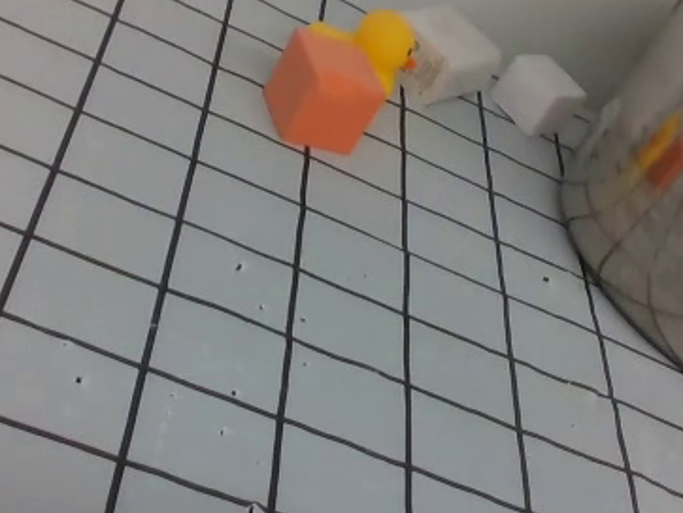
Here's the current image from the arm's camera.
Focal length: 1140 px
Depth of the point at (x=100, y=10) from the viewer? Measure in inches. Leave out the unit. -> 21.7
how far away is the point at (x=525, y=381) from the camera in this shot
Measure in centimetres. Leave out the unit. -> 49.0
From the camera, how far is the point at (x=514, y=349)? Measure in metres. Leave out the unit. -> 0.505
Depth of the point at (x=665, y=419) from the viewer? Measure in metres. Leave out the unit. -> 0.521
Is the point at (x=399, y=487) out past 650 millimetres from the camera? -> No.
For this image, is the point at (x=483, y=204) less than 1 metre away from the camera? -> Yes.
